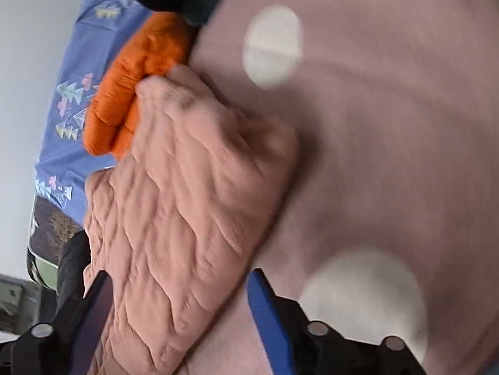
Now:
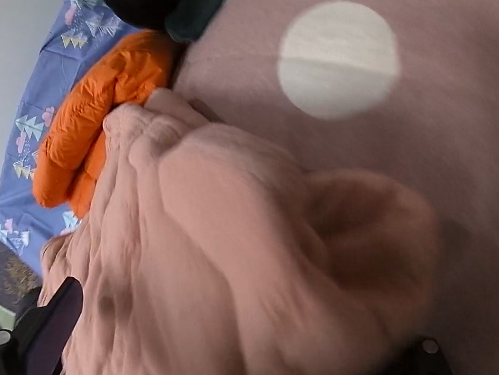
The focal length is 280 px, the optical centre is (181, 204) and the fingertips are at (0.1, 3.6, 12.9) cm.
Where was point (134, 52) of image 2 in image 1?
[158, 36]
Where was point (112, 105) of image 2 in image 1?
[143, 76]
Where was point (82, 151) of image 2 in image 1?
[122, 111]
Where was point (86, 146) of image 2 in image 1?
[125, 107]
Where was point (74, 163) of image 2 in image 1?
[116, 121]
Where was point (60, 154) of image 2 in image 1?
[105, 114]
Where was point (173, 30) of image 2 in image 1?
[187, 16]
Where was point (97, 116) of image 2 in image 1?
[132, 84]
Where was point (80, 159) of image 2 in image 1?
[120, 117]
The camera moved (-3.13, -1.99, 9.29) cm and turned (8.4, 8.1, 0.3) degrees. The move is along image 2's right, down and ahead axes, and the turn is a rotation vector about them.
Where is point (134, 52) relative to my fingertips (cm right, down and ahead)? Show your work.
Same point in image 1: (158, 36)
Lens distortion: too large to triangulate
Depth by eye ≈ 26.9 cm
Right of the camera ≈ -5.2 cm
Down from the camera ≈ -16.5 cm
Offset = (right, down, depth) - fingertips = (-5.2, -16.5, 26.9) - (0.1, 3.6, 12.9) = (-5.3, -20.1, 14.0) cm
Would the fingertips close on that exact spot? no
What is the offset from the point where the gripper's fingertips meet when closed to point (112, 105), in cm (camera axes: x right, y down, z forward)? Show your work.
Same point in image 1: (143, 76)
Lens distortion: too large to triangulate
Depth by eye ≈ 27.0 cm
Right of the camera ≈ -7.2 cm
Down from the camera ≈ -10.2 cm
Offset = (right, down, depth) - fingertips = (-7.2, -10.2, 27.0) - (0.1, 3.6, 12.9) = (-7.3, -13.8, 14.1) cm
Would the fingertips close on that exact spot? no
